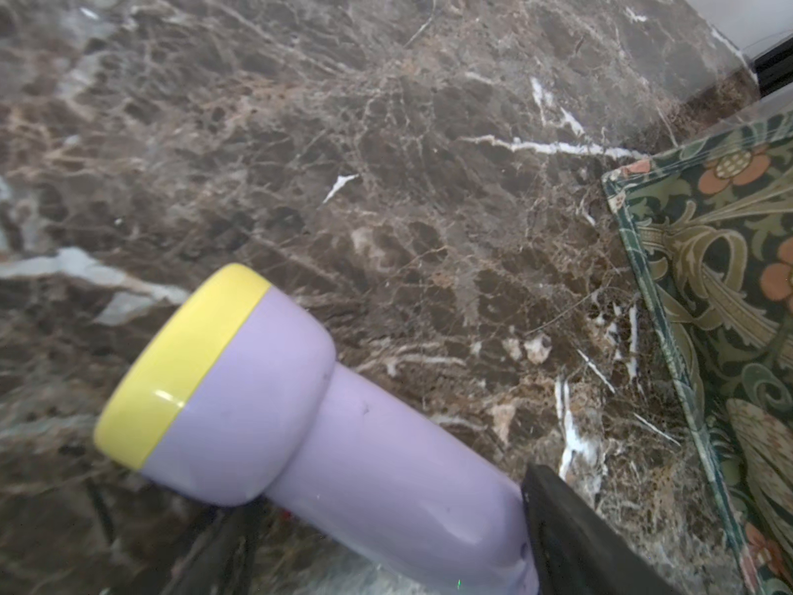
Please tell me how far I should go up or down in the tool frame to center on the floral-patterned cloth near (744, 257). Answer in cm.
Up 3.4 centimeters

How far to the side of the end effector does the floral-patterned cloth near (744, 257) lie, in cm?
Right 16.2 centimeters

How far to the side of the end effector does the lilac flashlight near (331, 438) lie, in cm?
Left 1.3 centimeters

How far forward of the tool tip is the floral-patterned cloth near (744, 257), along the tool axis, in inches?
3.2 inches

